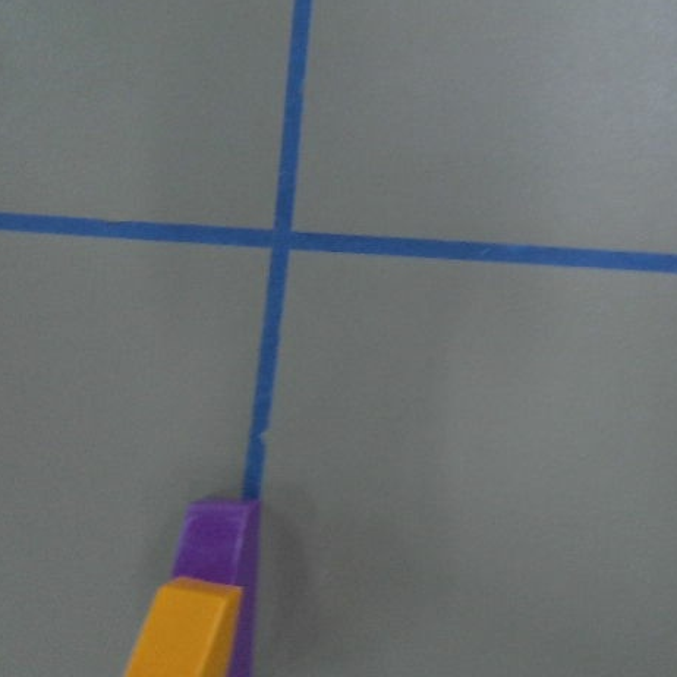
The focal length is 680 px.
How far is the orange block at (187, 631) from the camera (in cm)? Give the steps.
Actual span: about 3.6 cm
Edge pixels: (144, 624), (232, 640)
Apparent span = sqrt((232 - 144)^2 + (640 - 624)^2) = 89 px
Depth = focal length * actual span / apparent span = 680 * 3.6 / 89 = 27.5 cm
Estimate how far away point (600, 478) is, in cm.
33.8
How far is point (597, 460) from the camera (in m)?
0.339
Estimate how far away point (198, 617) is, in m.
0.280
